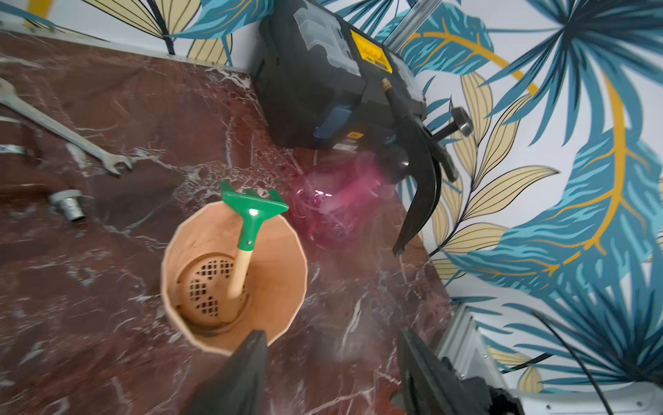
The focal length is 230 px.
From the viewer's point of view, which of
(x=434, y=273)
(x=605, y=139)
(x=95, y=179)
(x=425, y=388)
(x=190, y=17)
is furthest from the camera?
(x=434, y=273)

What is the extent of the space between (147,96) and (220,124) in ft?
0.34

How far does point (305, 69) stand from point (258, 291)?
325 millimetres

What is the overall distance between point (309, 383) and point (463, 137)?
632 millimetres

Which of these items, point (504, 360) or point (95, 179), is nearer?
point (95, 179)

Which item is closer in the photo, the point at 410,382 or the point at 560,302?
the point at 410,382

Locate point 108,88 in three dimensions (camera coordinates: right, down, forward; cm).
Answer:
(-30.8, -15.4, 32.2)

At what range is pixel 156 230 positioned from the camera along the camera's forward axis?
0.29 m

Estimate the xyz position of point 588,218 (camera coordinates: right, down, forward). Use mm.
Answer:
(548, 23, 492)

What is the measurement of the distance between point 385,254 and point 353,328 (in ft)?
0.64

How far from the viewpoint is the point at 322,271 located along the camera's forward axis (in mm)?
430

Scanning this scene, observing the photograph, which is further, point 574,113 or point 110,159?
point 574,113

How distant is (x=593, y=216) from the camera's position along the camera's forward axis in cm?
48.7

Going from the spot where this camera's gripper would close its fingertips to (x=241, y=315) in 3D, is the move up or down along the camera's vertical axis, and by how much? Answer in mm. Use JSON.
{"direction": "down", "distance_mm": 84}

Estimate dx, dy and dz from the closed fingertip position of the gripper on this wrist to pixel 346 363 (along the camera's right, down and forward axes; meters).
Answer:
(0.026, 0.197, 0.295)

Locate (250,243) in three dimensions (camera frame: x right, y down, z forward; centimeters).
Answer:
(-8.7, 3.7, 25.4)

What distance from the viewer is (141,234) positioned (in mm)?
283

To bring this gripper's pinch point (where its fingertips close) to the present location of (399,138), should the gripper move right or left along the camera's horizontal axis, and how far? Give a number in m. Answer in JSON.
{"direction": "right", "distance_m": 0.087}

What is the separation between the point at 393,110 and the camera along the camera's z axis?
0.30 metres

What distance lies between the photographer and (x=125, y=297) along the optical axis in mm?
254

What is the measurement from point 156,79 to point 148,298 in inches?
12.34

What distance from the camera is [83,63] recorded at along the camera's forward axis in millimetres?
315

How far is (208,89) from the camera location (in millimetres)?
424

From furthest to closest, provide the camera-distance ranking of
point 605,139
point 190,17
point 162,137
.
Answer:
point 605,139 > point 190,17 > point 162,137

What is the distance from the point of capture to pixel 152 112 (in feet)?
1.14

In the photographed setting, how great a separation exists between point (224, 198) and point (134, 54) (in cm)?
31.9

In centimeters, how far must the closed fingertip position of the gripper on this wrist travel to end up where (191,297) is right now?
24.8
